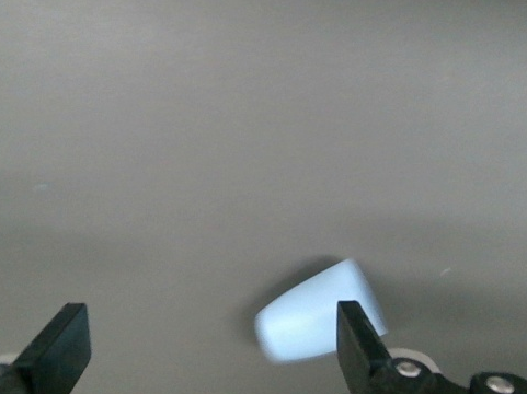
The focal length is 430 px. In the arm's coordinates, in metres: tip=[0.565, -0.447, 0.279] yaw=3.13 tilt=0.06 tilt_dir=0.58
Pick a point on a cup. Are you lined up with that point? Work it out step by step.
Cup: at (317, 313)
Spot straight below the gripper: (244, 195)
Error right in the picture ≈ 0.071 m
Error up in the picture ≈ -0.114 m
Picture right, in the arm's axes = (cos(yaw), sin(yaw)) = (cos(3.13), sin(3.13)) = (-1.000, 0.012)
Picture up, in the arm's axes = (-sin(yaw), cos(yaw)) = (-0.012, -1.000)
Move = error right · picture right + error up · picture up = 0.071 · (-1.000, 0.012) + (-0.114) · (-0.012, -1.000) = (-0.070, 0.115) m
Target = tip + move = (0.565, -0.447) + (-0.070, 0.115) = (0.495, -0.332) m
Length of the move = √((-0.070)² + 0.115²) = 0.135 m
Lined up (within 0.02 m)? 0.135 ≥ 0.02, so no
